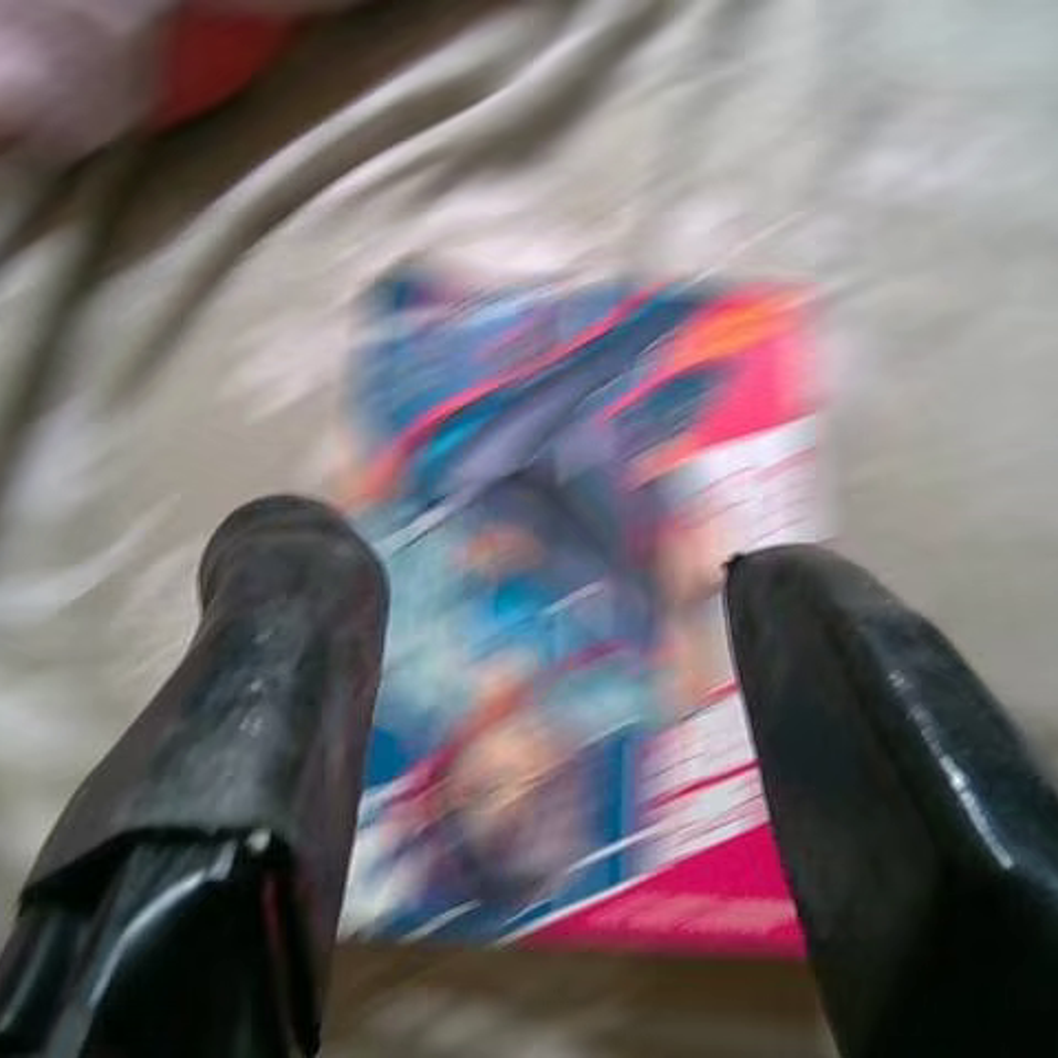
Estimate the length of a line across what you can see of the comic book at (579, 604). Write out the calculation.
Real size ≈ 20.9 cm
Endpoints: (567, 945), (591, 286)
Size in the image = √((591 − 567)² + (945 − 286)²) = 659 px
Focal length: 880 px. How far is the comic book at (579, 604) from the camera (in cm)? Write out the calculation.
Depth = focal length × real size ÷ size in the image = 880 × 20.9 ÷ 659 = 27.9 cm
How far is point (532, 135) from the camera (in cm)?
34.1
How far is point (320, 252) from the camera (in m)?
0.320
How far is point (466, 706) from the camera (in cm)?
25.4
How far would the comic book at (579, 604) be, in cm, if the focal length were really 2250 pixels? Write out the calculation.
Depth = focal length × real size ÷ size in the image = 2250 × 20.9 ÷ 659 = 71.4 cm
